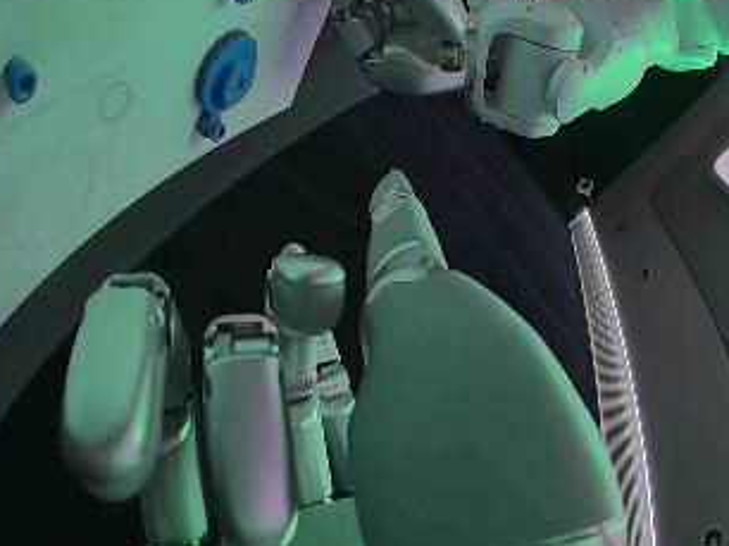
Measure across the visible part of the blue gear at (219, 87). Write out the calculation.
True size ≈ 7.6 cm
Edges: (198, 130), (246, 34)
Apparent size = √((246 - 198)² + (130 - 34)²) = 107 px
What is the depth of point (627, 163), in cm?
229.6
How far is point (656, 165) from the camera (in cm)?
200.2
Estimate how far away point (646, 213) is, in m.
1.850
